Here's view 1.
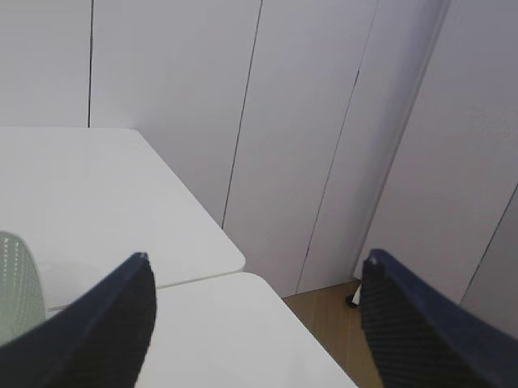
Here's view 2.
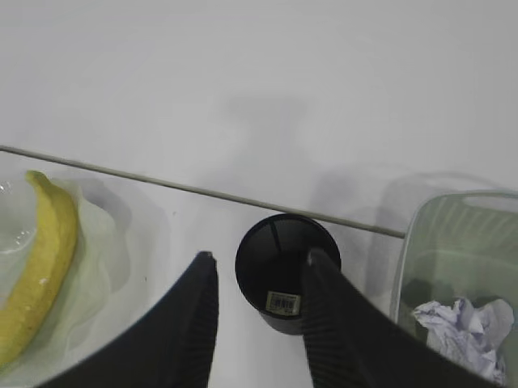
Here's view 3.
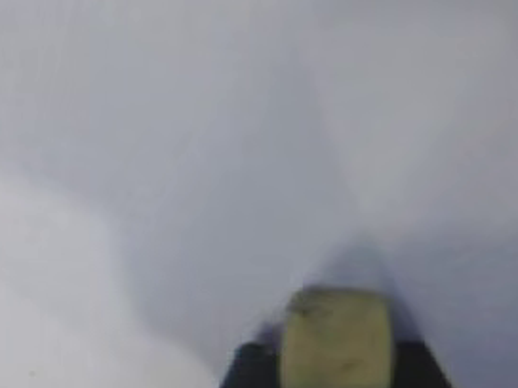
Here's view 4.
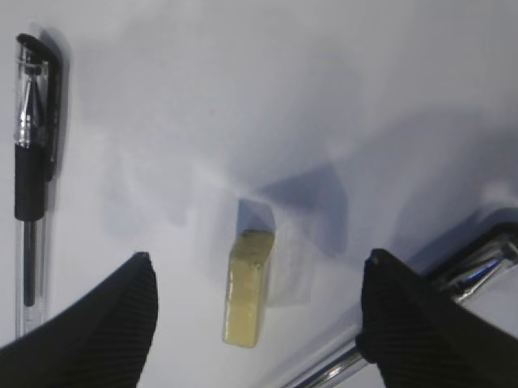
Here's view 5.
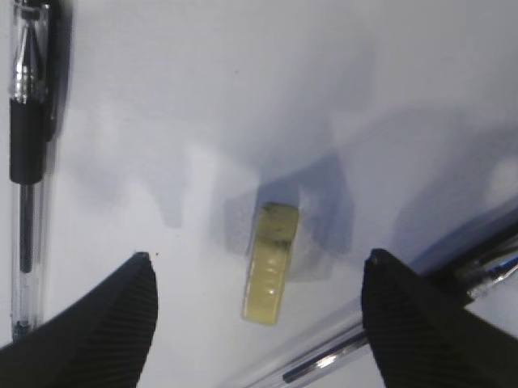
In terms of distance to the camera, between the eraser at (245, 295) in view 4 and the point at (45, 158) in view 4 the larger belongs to the point at (45, 158) in view 4.
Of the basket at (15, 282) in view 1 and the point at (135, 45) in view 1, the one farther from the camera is the point at (135, 45) in view 1.
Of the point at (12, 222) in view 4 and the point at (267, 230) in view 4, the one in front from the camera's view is the point at (267, 230) in view 4.
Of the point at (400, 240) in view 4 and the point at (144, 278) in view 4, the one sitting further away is the point at (400, 240) in view 4.
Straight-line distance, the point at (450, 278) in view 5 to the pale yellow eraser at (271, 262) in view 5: 5.7 cm.
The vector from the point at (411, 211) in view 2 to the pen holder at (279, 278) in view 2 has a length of 15.6 cm.
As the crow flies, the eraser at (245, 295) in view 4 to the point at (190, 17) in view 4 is 8.9 cm.
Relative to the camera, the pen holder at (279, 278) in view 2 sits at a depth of 39.8 cm.
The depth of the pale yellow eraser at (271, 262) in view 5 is 11.6 cm.
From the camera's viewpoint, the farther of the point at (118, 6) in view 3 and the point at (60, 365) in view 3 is the point at (60, 365) in view 3.
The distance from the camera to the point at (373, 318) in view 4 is 11.0 cm.
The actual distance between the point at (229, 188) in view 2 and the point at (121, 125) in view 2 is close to 18.1 cm.
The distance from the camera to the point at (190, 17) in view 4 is 12.5 cm.
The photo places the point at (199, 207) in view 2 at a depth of 45.7 cm.
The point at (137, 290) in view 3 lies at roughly 12.2 cm from the camera.
